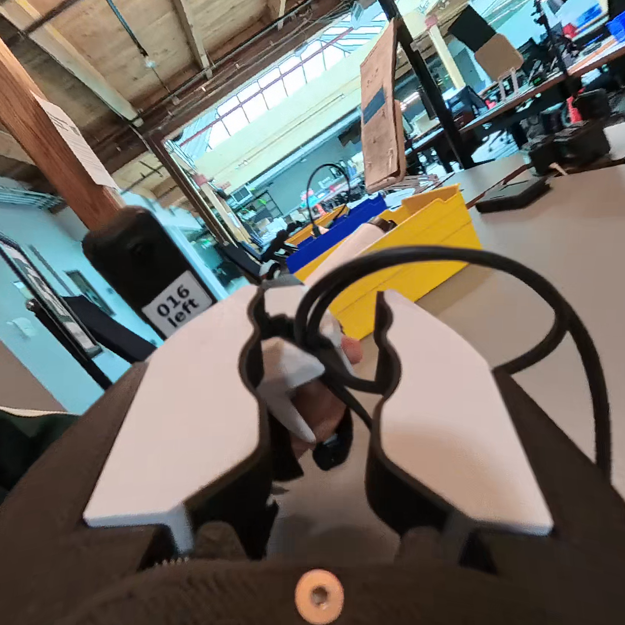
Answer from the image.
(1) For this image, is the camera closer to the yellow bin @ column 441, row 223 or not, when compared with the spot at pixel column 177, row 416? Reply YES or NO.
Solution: NO
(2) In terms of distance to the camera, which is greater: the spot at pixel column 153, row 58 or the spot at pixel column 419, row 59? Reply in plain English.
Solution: Comparing how far the spot at pixel column 153, row 58 and the spot at pixel column 419, row 59 are from the camera, the farther is the spot at pixel column 153, row 58.
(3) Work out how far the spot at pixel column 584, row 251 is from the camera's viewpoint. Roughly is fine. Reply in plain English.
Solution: Looking through the camera, the spot at pixel column 584, row 251 is about 40 cm away.
